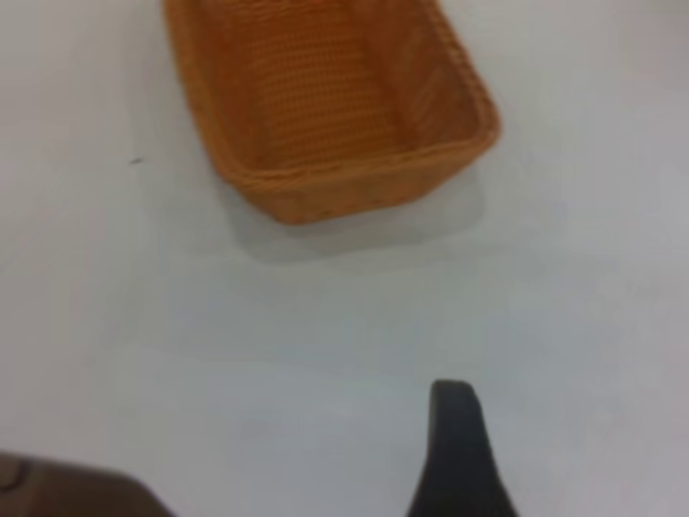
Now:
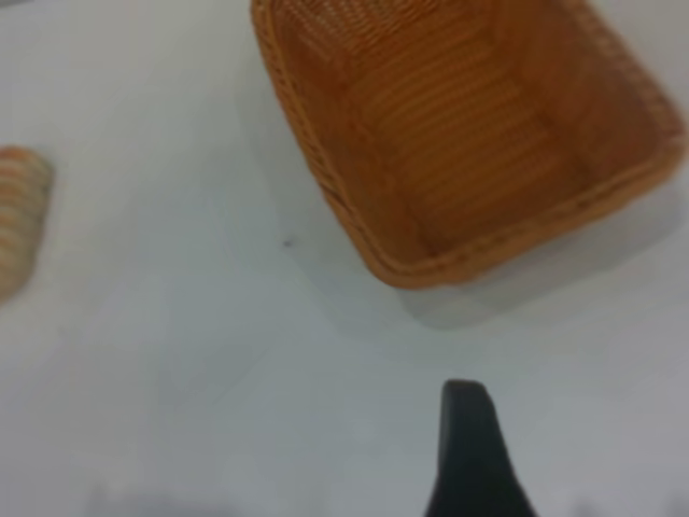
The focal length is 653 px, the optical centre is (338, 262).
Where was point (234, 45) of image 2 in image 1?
out of view
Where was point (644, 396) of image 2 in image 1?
[416, 349]
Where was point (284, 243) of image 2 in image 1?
[132, 160]
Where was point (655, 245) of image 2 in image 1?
[453, 237]
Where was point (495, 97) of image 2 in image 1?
[357, 92]
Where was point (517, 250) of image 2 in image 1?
[348, 182]
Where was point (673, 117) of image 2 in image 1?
[490, 115]
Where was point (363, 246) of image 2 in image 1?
[214, 151]
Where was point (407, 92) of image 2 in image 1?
[284, 65]
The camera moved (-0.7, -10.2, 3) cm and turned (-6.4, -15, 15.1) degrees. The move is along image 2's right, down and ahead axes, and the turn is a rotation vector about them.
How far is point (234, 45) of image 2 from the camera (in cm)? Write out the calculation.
Same point in image 1: out of view, so can't triangulate
Estimated depth ~ 63.5 cm
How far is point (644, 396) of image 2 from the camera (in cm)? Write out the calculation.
Same point in image 1: (416, 349)
Lens distortion: small
Without the rotation = (416, 349) rotated by (6.4, 15, -15.1) degrees = (608, 231)
Disparity in y = 231 - 396 = -165 px
Pixels from centre = 231 - 262 = -31 px
Depth = (focal length * move down - pixels from centre * move ahead) / disparity = (653 * (-10.2) - (-31) * 3) / (-165) = (-6660.6 - (-93)) / (-165) = -6567.6 / (-165) = 39.8 cm
